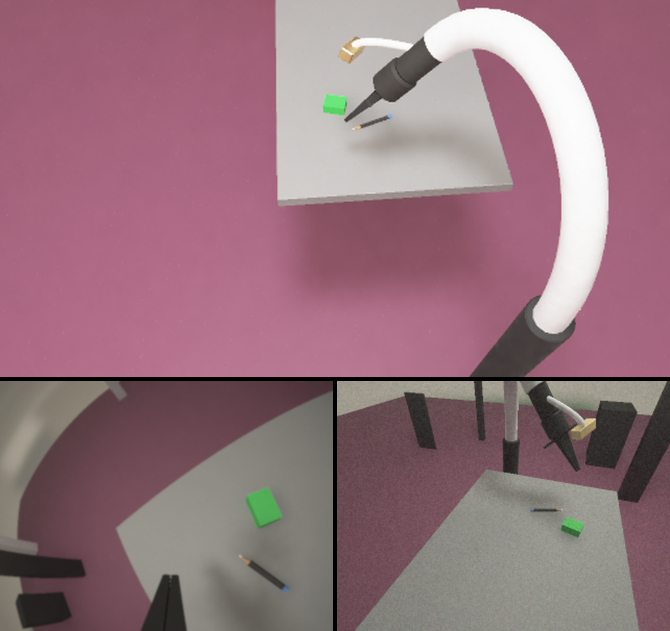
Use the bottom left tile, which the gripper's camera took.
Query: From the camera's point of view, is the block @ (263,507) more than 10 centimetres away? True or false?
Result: True
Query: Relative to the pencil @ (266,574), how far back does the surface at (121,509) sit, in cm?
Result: 115.4 centimetres
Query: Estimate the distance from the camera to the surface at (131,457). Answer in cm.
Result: 149.1 centimetres
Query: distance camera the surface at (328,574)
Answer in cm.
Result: 12.4 centimetres
